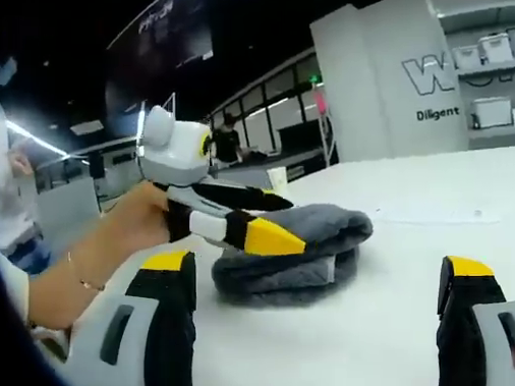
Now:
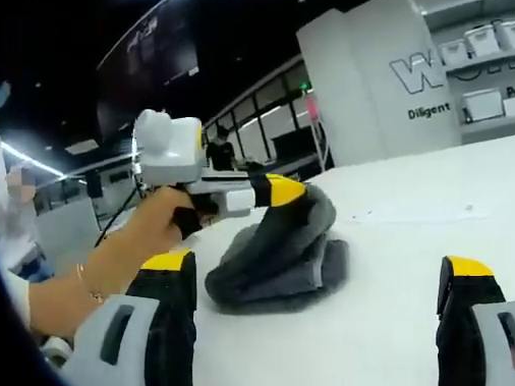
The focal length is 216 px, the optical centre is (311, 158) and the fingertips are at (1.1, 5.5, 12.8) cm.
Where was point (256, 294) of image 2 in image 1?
[264, 286]
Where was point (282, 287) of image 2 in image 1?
[290, 280]
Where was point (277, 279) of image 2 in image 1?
[285, 272]
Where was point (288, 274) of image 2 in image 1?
[297, 268]
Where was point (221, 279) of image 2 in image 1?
[227, 269]
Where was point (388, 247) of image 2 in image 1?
[397, 246]
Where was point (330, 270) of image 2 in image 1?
[338, 265]
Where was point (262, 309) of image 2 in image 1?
[269, 301]
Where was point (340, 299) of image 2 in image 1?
[348, 295]
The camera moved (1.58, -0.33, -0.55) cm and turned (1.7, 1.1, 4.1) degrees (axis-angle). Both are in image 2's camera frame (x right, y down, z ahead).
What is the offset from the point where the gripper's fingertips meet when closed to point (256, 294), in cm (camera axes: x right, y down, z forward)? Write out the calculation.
Match in image 1: (264, 286)
Lens distortion: too large to triangulate
Depth ≈ 21.7 cm
Right of the camera ≈ -6.5 cm
Down from the camera ≈ 16.4 cm
Offset = (right, down, depth) − fingertips = (-6.5, 16.4, 21.7) − (1.1, 5.5, 12.8) = (-7.6, 10.9, 8.9) cm
Between the fingers? no
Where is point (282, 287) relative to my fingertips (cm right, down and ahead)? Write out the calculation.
Match in image 1: (290, 280)
Lens distortion: too large to triangulate
Depth ≈ 21.4 cm
Right of the camera ≈ -3.3 cm
Down from the camera ≈ 14.7 cm
Offset = (right, down, depth) − fingertips = (-3.3, 14.7, 21.4) − (1.1, 5.5, 12.8) = (-4.4, 9.2, 8.6) cm
Between the fingers? no
